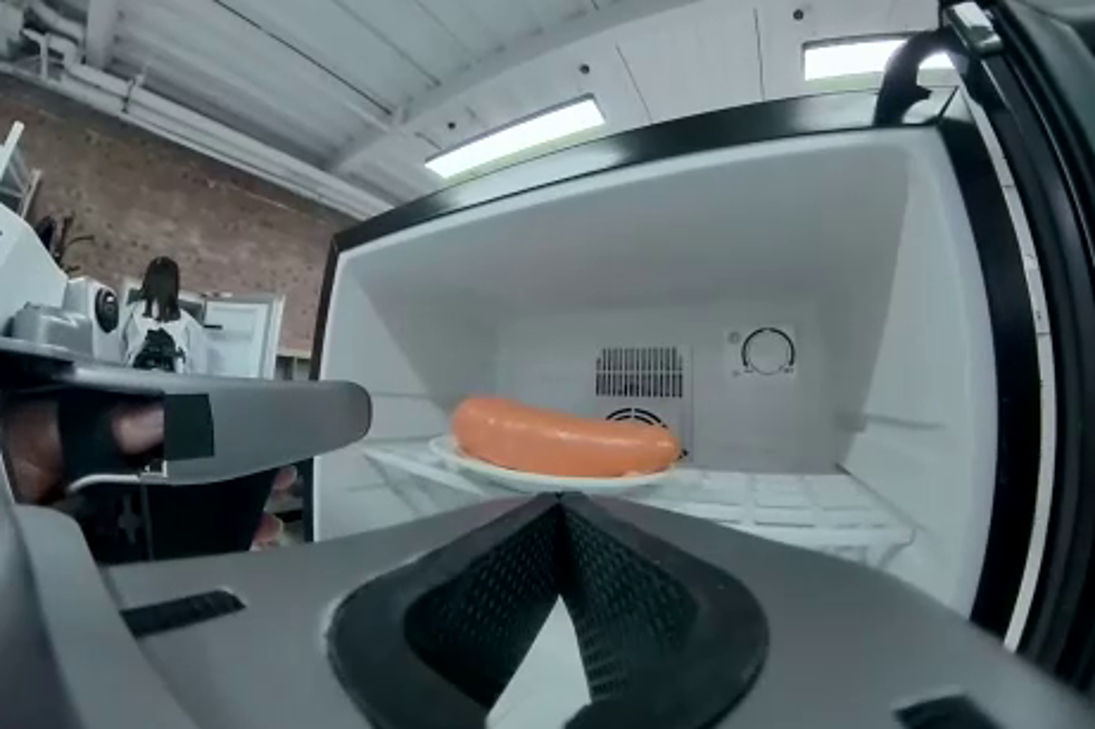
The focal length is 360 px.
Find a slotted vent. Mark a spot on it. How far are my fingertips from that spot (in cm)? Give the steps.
Where the fingertips would meet: at (539, 487), depth ≈ 10.7 cm
Slotted vent: at (637, 373), depth ≈ 34.1 cm
Forward = object depth - fingertip depth = 34.1 - 10.7 = 23.4 cm
Right of the fingertips ≈ 8.1 cm
Down from the fingertips ≈ 0.0 cm
Total distance = sqrt(forward^2 + right^2 + down^2) = sqrt(23.4^2 + 8.1^2 + 0.0^2) = 24.8 cm
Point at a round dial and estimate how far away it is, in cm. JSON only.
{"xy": [763, 352], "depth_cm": 28.9}
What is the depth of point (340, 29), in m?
1.440
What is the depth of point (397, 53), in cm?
166.2
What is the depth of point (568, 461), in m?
0.197
